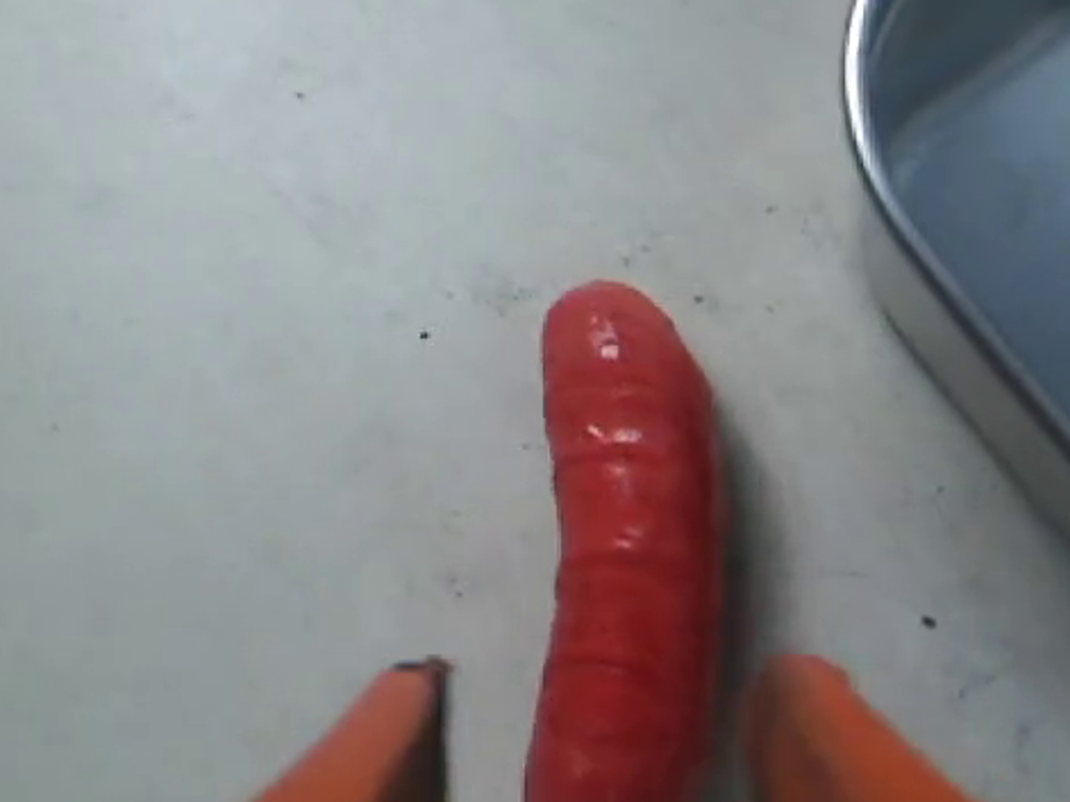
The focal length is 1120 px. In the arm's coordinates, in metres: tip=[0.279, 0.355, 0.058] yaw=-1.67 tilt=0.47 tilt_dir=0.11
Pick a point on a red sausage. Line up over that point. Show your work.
Red sausage: at (625, 707)
Spot straight below the gripper: (636, 691)
Offset right in the image ~ -0.002 m
Offset up in the image ~ -0.002 m
Image right, in the arm's axes = (cos(yaw), sin(yaw)) = (cos(-1.67), sin(-1.67)) = (-0.099, -0.995)
Image up, in the arm's axes = (-sin(yaw), cos(yaw)) = (0.995, -0.099)
Move = offset right * image right + offset up * image up = -0.002 * (-0.099, -0.995) + (-0.002) * (0.995, -0.099) = (-0.002, 0.002) m
Target = tip + move = (0.279, 0.355) + (-0.002, 0.002) = (0.277, 0.357) m
Distance to move = sqrt((-0.002)**2 + 0.002**2) = 0.003 m
Lined up before the move (within 0.02 m)? 0.003 < 0.02, so yes
